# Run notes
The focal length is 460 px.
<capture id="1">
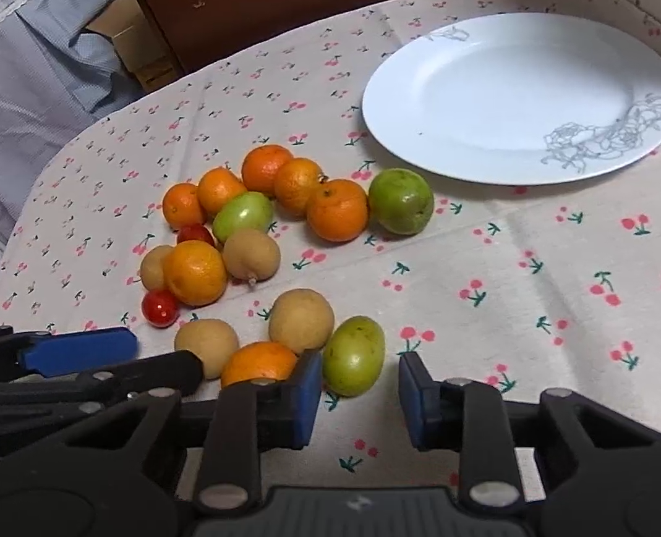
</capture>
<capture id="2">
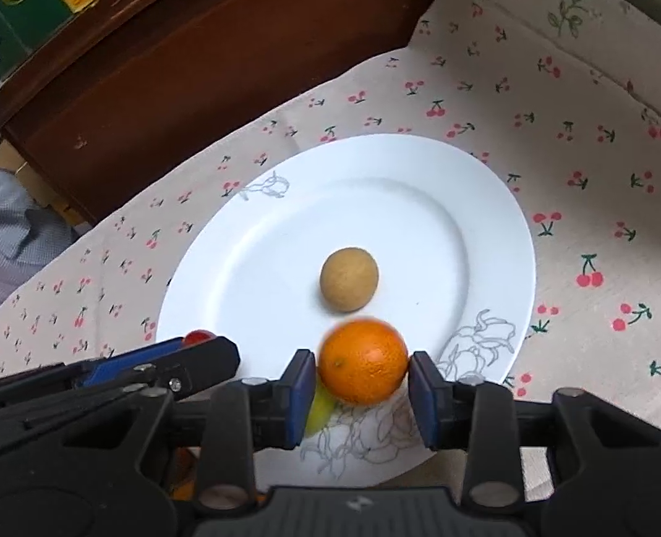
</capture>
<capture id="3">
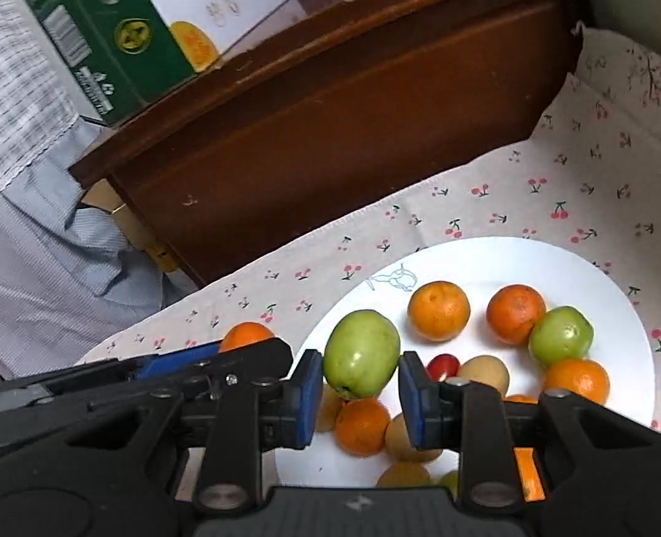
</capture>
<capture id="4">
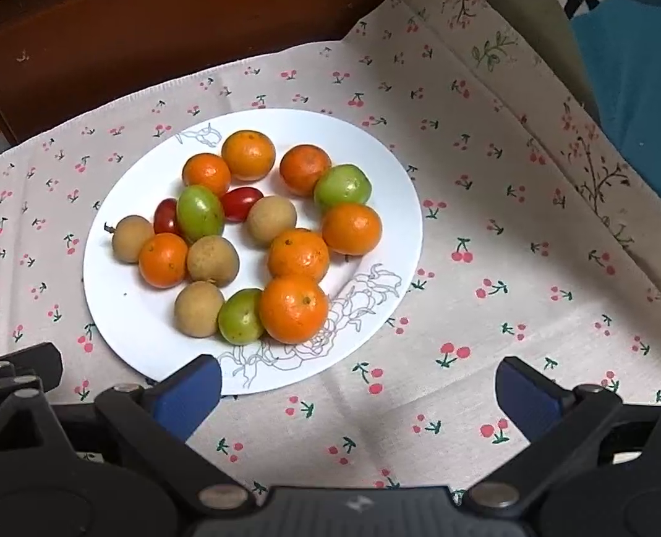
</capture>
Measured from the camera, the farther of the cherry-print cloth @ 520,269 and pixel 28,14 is pixel 28,14.
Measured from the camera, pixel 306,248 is 23.0 cm away.
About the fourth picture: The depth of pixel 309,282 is 21.3 cm.
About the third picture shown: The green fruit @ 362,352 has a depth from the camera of 14.2 cm.
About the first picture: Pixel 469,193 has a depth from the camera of 22.2 cm.
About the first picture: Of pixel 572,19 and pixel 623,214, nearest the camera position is pixel 623,214.
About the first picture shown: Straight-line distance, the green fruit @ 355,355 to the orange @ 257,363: 3.6 cm.
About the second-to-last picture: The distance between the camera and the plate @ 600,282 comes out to 21.4 cm.
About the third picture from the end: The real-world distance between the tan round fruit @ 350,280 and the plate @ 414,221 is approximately 5.3 cm.
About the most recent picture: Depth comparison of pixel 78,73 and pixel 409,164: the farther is pixel 78,73.
